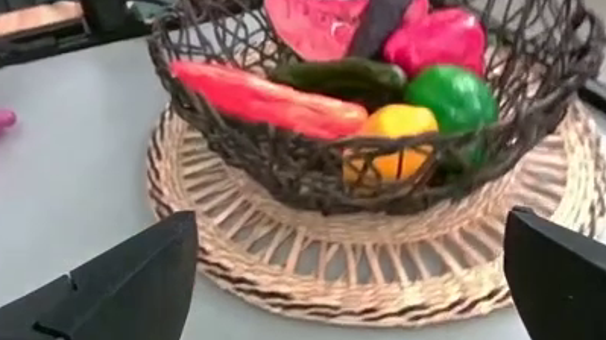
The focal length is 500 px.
Which side of the green pepper seen at column 447, row 88 needs a block so the red pepper seen at column 245, row 96 can't slide sideways into it, right or left, from the camera's view?
Answer: left
Reading across the image the way English is read, which one comes later, the green pepper seen at column 447, row 88 or the red pepper seen at column 245, row 96?
Answer: the green pepper
